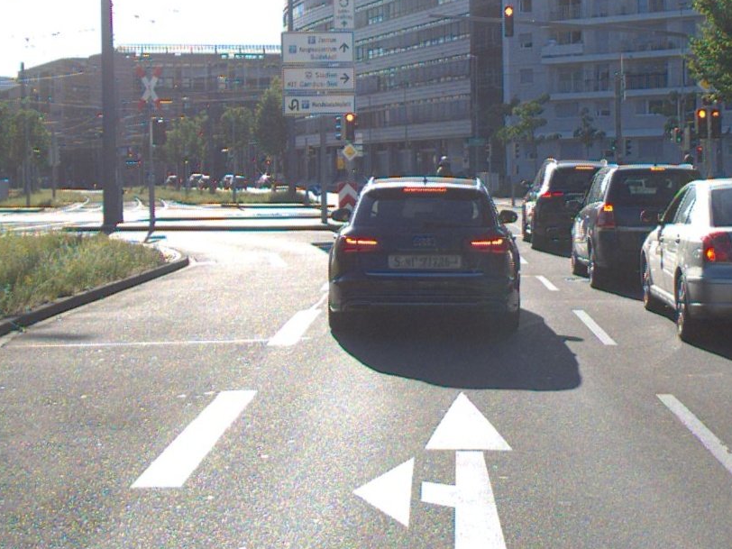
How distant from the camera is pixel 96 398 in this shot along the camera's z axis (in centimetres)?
999

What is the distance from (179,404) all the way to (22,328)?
5549 mm

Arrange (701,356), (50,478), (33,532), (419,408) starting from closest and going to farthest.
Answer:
(33,532)
(50,478)
(419,408)
(701,356)

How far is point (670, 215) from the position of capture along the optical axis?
15654mm

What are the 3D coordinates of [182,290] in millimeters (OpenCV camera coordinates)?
(-2428, 194, 19569)

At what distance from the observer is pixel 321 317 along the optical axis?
1495cm

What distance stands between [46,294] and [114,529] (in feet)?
37.6

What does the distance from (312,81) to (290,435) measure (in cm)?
3175

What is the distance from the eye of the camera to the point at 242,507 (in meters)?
6.77

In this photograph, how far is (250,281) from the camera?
20.7m

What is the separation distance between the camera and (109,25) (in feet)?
148

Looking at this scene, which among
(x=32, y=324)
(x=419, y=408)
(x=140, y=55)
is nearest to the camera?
(x=419, y=408)

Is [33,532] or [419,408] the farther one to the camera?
[419,408]

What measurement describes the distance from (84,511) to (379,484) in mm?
1399

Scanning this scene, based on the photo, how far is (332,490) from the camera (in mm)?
6947

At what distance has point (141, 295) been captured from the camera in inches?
740

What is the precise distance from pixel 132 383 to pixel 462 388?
94.5 inches

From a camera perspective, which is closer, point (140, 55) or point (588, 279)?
point (588, 279)

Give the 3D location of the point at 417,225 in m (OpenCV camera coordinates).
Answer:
(0.46, -0.41, 12.96)

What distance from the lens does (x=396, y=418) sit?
353 inches

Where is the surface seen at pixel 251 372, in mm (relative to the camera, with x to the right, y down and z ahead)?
(-852, 696, 11070)

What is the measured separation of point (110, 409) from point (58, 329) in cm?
528

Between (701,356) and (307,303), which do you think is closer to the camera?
(701,356)
